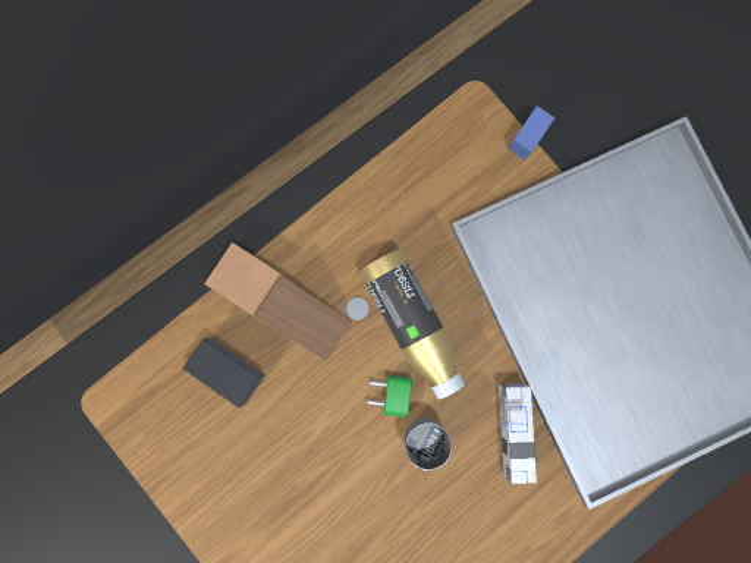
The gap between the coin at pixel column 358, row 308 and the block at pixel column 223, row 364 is 4.0 inches.
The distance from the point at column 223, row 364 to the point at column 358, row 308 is 5.6 inches.
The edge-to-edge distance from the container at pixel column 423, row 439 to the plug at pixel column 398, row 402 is 0.3 inches.
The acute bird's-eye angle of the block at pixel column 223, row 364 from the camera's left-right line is 34 degrees.
